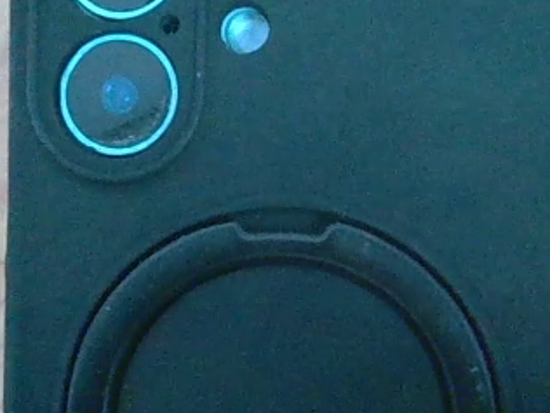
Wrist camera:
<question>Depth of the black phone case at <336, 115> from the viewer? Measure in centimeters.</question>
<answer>Approximately 8.7 cm.</answer>
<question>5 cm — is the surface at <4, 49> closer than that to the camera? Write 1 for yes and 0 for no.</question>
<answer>0</answer>
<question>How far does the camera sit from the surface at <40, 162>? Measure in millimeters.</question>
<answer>Approximately 90 mm.</answer>
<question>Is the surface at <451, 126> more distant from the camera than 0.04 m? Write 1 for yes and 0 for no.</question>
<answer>1</answer>
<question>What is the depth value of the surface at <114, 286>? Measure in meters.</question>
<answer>Approximately 0.088 m.</answer>
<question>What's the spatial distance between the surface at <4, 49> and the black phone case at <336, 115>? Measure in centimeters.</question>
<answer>Approximately 5.3 cm.</answer>
